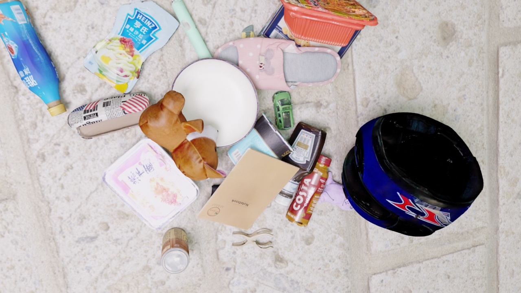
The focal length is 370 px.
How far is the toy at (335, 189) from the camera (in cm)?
92.6
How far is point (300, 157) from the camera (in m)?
0.847
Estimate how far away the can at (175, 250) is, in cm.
81.7
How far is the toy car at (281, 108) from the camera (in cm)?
85.8
